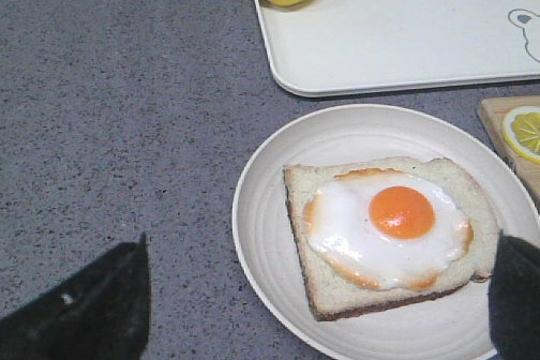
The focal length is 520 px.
Measure the egg seen at x=387, y=227 to the bread seen at x=334, y=298, straight line. No need to be exact.
6 centimetres
Does the bread have a width larger than 20 centimetres?
nope
Estimate the camera's range to the bread. No need to be exact.
30 centimetres
Jaw opening for the egg? No need to be exact.
9 centimetres
